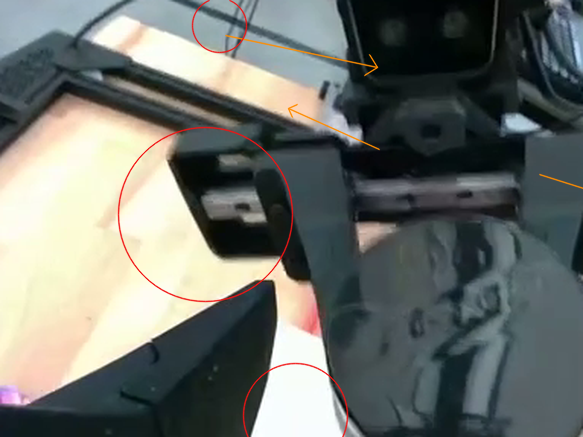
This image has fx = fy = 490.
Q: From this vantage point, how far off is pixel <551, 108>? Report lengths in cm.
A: approximately 74.6 cm
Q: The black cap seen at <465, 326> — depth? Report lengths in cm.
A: approximately 7.6 cm
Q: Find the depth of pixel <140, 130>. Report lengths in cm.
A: approximately 58.1 cm
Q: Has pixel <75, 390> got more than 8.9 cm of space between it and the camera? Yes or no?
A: no
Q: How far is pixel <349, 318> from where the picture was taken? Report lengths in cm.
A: approximately 8.3 cm
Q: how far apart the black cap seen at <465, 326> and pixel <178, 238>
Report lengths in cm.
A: approximately 44.7 cm
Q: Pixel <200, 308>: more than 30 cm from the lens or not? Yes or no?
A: yes
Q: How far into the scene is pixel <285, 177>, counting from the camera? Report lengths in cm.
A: approximately 15.7 cm
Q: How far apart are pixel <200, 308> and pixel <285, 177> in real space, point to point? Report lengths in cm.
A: approximately 32.7 cm
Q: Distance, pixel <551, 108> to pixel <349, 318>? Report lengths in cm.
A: approximately 80.5 cm
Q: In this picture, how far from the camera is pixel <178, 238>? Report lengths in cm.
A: approximately 50.2 cm
